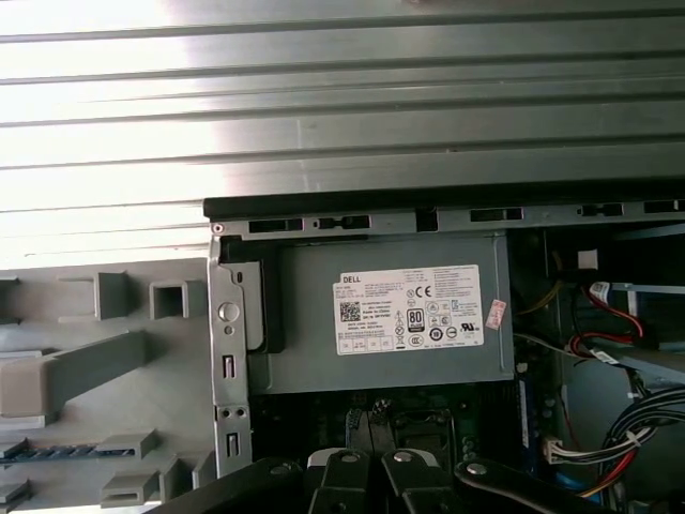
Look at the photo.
Tell me which of the power supply at (x=384, y=311) and the fixture at (x=76, y=369) is more distant from the lens. The fixture
Depth of the ram at (x=44, y=453) from the viewer? (Unit: cm) Approximately 35 cm
Which is farther out, pixel (x=183, y=284) or pixel (x=442, y=356)? Pixel (x=183, y=284)
Quick check: how far is the power supply at (x=384, y=311) from the fixture at (x=76, y=369)? (Unit: cm) Approximately 20 cm
Of pixel (x=625, y=357) and pixel (x=132, y=280), which one is farther from the camera? Pixel (x=132, y=280)
Is pixel (x=495, y=350) further back in the scene than pixel (x=20, y=438)? No
Say the depth of pixel (x=406, y=121). (Unit: cm) Approximately 38 cm
Determine the distance from the ram at (x=44, y=453) to pixel (x=625, y=357). (Unit: cm) Approximately 46 cm
